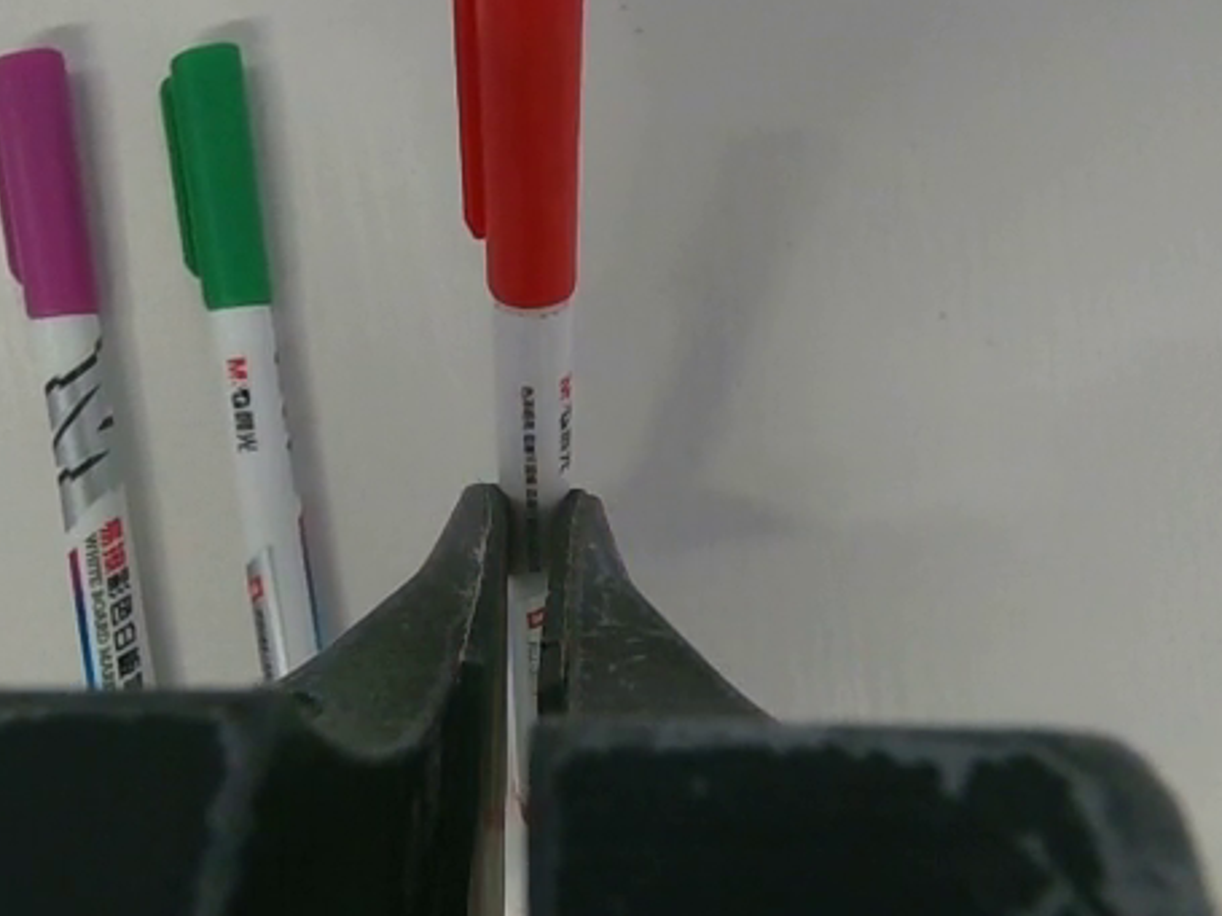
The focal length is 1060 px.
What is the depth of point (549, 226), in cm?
12.1
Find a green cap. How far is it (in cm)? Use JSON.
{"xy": [210, 151], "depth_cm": 16.6}
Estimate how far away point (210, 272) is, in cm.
16.8
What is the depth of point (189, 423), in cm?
17.5
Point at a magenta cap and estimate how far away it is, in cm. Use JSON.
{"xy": [28, 98], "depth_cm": 16.3}
